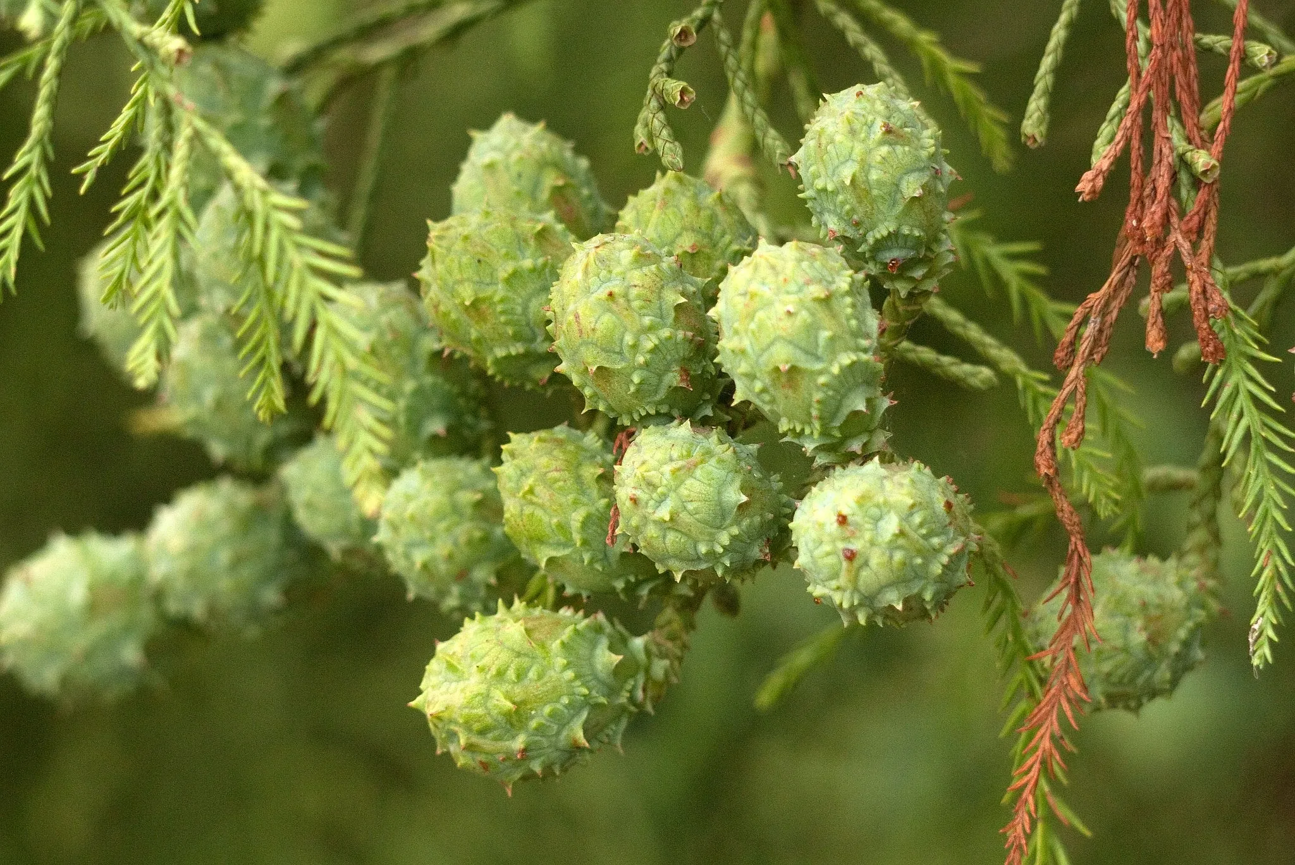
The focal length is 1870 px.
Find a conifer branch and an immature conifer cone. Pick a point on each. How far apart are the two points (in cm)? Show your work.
Conifer branch: at (162, 265), depth ≈ 17.8 cm
Immature conifer cone: at (531, 689), depth ≈ 17.8 cm
Offset across the image ≈ 5.3 cm
Depth offset = 17.8 - 17.8 = 0.0 cm
Total distance = sqrt(offset across the image^2 + depth offset^2) = sqrt(5.3^2 + 0.0^2) = 5.3 cm
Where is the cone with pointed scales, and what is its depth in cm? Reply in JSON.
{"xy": [803, 347], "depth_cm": 16.6}
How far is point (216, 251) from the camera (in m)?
0.21
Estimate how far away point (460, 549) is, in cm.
19.6
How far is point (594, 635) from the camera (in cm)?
18.4
